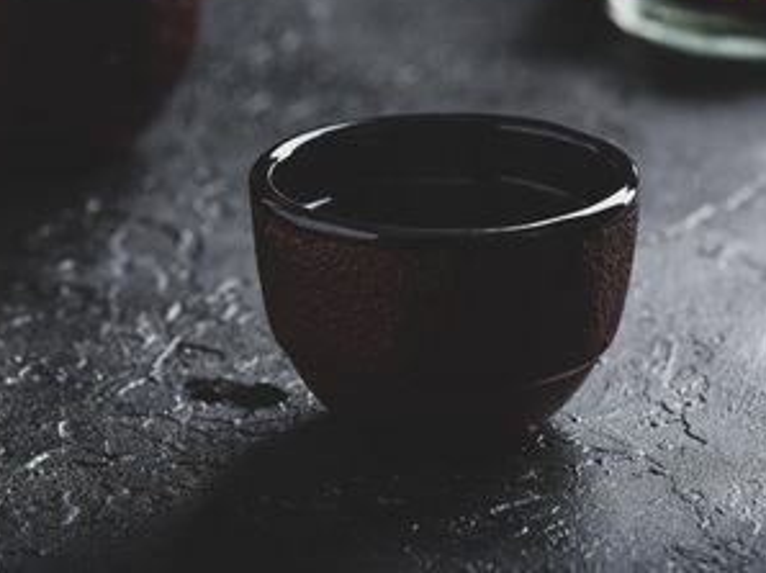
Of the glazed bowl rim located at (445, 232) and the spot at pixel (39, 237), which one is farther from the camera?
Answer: The spot at pixel (39, 237)
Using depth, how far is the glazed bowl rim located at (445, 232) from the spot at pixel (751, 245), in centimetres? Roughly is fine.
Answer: 14 centimetres
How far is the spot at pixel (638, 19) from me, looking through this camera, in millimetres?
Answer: 844 millimetres
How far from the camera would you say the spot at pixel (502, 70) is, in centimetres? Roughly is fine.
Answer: 83 centimetres
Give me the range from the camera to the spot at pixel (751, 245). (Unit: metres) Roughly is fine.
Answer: 0.72 metres
